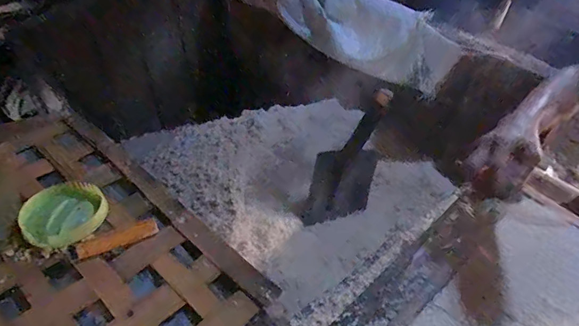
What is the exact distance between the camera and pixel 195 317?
494mm

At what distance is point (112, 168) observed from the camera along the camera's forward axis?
0.731m

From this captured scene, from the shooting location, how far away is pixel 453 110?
3.999 feet

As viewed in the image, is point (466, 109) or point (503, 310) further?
point (466, 109)

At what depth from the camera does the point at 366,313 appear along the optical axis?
0.577 m

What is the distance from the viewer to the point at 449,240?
0.661 m

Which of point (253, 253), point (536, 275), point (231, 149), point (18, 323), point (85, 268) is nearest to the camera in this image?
point (18, 323)

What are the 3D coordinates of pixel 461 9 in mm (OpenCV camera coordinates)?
(967, -863, 2286)

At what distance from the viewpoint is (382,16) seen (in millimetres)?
1287

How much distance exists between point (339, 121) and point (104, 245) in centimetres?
80.7

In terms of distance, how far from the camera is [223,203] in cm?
101.8

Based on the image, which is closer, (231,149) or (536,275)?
(536,275)

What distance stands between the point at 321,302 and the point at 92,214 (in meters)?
0.424

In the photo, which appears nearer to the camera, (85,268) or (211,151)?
(85,268)

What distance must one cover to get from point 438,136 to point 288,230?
0.559 metres

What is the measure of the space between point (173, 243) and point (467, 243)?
455 mm

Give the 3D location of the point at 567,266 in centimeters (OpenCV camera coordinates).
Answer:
(41.7, 15.4, 60.9)

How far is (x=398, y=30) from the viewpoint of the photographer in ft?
4.138

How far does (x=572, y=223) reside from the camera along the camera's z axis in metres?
0.659

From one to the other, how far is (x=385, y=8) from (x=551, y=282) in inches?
37.50

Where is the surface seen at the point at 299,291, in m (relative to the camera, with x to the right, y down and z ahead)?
(0.025, 0.305, 0.965)

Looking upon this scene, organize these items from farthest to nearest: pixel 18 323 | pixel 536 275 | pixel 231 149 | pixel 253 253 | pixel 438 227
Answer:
pixel 231 149 > pixel 253 253 > pixel 438 227 > pixel 536 275 > pixel 18 323

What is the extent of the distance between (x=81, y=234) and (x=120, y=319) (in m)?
0.136
